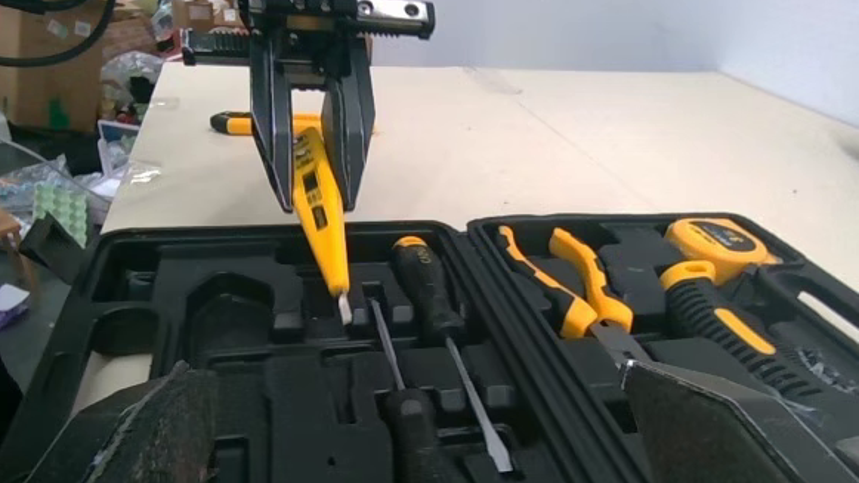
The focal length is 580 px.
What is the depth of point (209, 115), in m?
0.546
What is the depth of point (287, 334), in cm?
26.1
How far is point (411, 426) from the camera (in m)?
0.209
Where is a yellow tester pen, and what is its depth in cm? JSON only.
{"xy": [318, 203], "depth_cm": 24.2}
